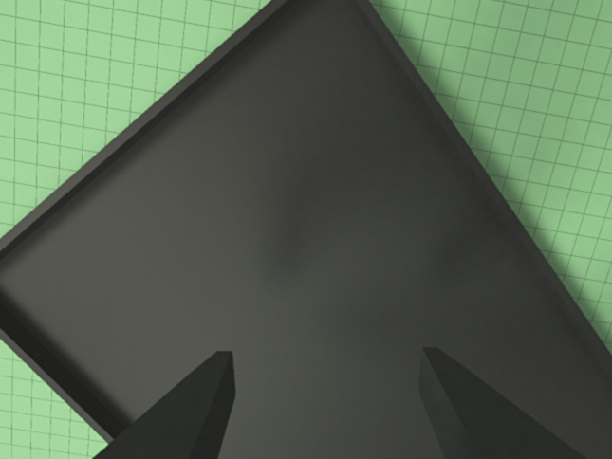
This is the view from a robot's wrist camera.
Prompt: Work out how far the tray at (305, 268) is from the camera's viewpoint. Use cm. A rough figure will do. Just the number.
Response: 17

Prompt: Along the viewing direction, how far away is the surface at (289, 195) (cm)? A rough figure will do. Just the number.
Response: 16

Prompt: I'm wondering how far the surface at (480, 183) is from the surface at (495, 16). Use cm. A rough figure will do. Just the number.
Response: 6

Prompt: Which is closer to the camera if you compare the surface at (495, 16) and the surface at (39, 402)?
Response: surface at (495, 16)

Prompt: Please give distance of the surface at (565, 48) from the tray at (305, 268). Use cm. A rough figure will do. Just the number.
Response: 13

